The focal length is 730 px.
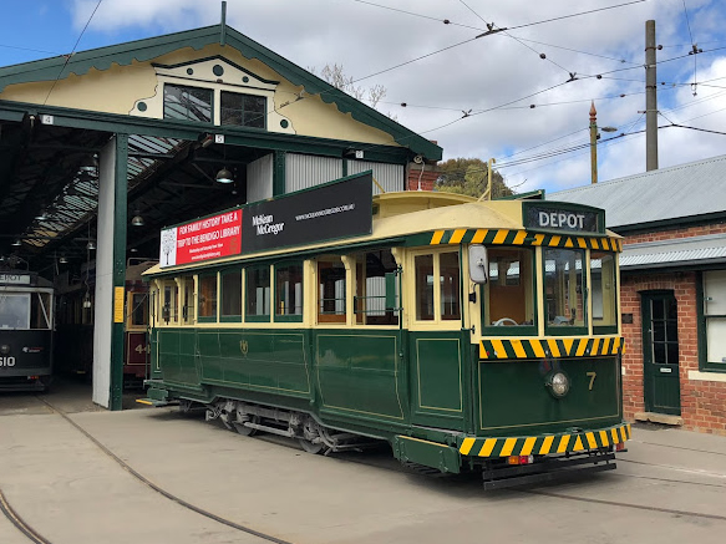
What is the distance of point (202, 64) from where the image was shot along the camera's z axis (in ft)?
50.0

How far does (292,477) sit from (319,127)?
1008 cm

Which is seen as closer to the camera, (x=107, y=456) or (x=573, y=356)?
(x=573, y=356)

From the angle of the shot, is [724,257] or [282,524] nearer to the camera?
[282,524]

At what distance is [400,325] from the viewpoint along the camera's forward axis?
296 inches

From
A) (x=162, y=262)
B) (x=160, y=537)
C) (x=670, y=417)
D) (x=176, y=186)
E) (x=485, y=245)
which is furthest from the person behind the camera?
(x=176, y=186)

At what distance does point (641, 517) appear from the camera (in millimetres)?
6173

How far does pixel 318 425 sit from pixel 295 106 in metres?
8.99

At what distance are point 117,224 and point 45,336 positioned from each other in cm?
457

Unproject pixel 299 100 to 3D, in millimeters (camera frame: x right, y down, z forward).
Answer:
(-1403, -3787, 16088)

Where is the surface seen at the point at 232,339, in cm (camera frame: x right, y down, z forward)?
(-190, 98, 1058)

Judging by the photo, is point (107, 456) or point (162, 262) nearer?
point (107, 456)

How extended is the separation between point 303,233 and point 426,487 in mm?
3369

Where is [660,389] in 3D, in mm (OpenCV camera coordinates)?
(4551, 1792, 11357)

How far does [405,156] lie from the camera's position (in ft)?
57.2

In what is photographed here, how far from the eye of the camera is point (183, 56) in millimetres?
15074

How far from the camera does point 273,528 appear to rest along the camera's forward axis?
5.91 metres

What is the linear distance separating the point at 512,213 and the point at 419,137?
401 inches

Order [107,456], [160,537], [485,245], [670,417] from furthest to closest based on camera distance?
[670,417], [107,456], [485,245], [160,537]

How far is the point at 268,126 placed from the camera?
1575cm

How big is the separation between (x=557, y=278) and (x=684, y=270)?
171 inches

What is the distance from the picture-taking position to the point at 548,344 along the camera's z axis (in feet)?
23.4

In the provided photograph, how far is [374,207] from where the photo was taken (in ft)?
27.5
